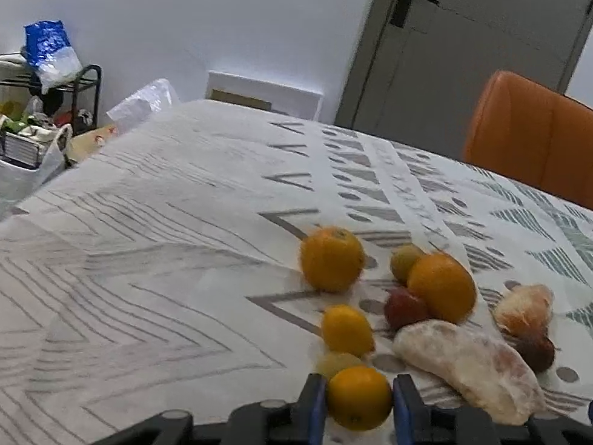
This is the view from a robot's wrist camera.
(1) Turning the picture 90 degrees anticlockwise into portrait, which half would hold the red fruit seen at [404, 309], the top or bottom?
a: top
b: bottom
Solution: a
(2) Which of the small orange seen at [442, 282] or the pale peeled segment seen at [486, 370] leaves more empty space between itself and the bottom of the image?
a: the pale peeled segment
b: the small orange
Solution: b
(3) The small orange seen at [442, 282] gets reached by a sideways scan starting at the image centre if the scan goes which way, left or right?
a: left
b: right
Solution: b
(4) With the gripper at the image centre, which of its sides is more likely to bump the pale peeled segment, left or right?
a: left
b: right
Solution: b
